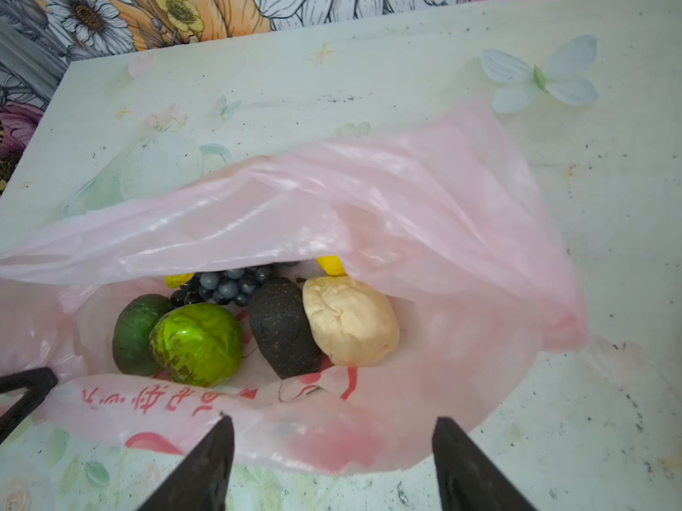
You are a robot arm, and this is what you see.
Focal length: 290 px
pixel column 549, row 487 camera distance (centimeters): 19.1
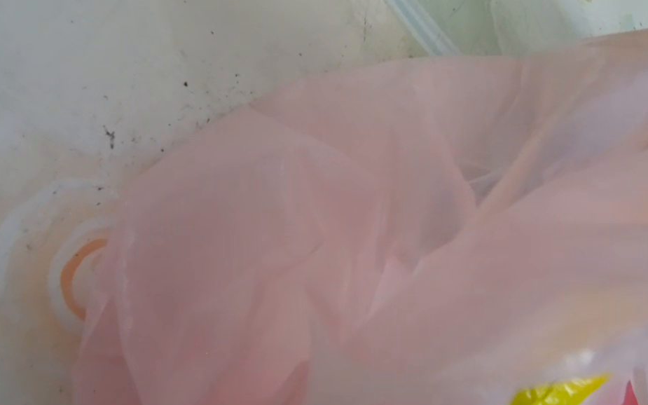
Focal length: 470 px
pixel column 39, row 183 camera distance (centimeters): 12.9
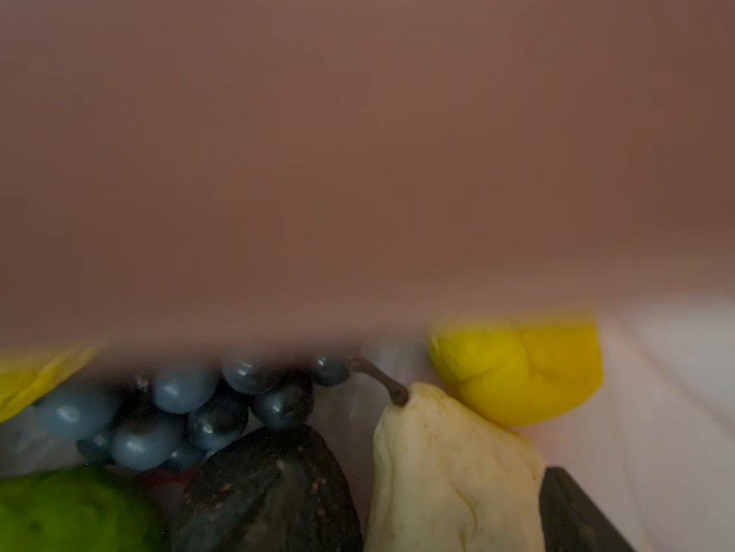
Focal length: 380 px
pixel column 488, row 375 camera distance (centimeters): 12.1
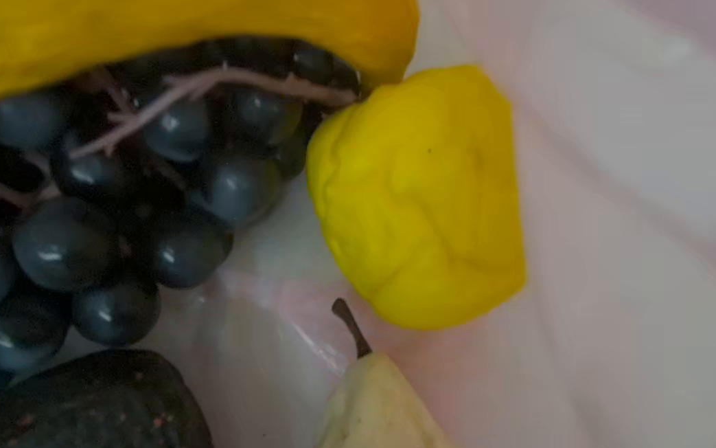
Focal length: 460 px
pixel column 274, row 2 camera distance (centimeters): 9.4
